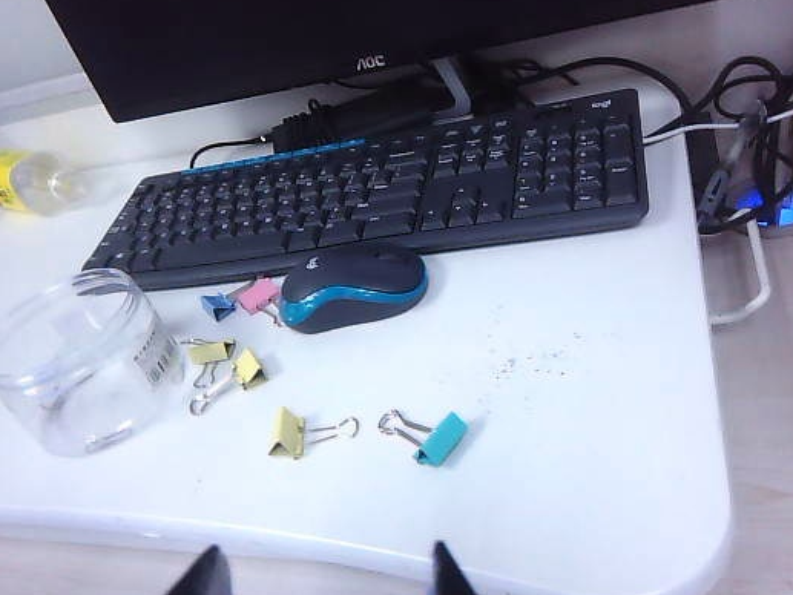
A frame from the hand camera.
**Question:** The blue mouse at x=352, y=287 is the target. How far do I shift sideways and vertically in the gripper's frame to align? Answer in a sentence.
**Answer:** It's 1.0 inches left and 5.6 inches down in the gripper's frame.

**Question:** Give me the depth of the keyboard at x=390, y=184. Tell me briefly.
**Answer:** 20.2 inches.

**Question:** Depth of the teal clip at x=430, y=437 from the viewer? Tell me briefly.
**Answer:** Roughly 13.0 inches.

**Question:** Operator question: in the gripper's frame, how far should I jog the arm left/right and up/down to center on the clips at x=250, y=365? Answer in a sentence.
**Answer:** To line the gripper up with the clips at x=250, y=365 in its own frame, it should move 3.4 inches left and 7.2 inches down.

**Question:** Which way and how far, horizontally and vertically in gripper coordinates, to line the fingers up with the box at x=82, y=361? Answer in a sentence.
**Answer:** The in-plane displacement from the gripper axis to the box at x=82, y=361 amounts to 6.7 inches left and 6.2 inches down.

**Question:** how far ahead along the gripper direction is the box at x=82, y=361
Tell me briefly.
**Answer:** 9.5 inches more.

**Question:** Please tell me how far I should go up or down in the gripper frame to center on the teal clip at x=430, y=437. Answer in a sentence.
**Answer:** The up/down move of the end effector in its own frame that lines it up with the teal clip at x=430, y=437 is 6.0 inches down.

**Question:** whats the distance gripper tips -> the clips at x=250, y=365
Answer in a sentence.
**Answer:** I'd put it at 13.3 inches.

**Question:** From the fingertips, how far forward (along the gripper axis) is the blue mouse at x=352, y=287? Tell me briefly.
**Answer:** 11.7 inches.

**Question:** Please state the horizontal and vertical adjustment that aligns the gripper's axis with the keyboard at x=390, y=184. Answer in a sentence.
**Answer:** The alignment correction needed for the keyboard at x=390, y=184 in the gripper's frame is 0.2 inches left and 4.9 inches down.

